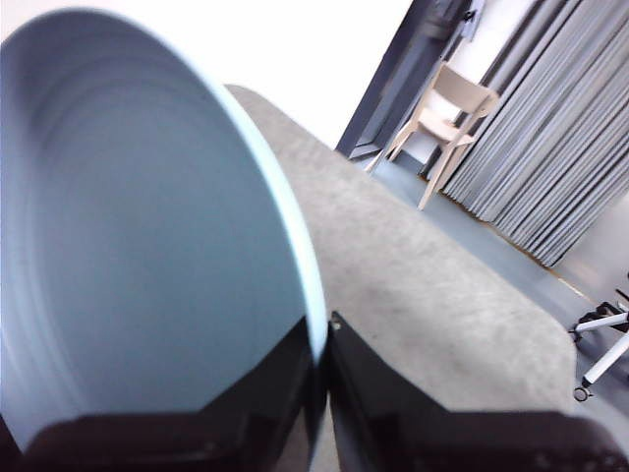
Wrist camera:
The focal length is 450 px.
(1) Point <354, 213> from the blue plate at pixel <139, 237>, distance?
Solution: 22.5 inches.
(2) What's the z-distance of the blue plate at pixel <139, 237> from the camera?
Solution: 6.9 inches.
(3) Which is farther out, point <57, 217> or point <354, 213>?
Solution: Point <354, 213>.
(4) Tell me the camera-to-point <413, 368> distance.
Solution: 19.9 inches.
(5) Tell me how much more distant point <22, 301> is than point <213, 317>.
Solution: 1.9 inches.
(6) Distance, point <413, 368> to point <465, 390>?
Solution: 2.7 inches.
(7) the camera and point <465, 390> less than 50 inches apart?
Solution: Yep.
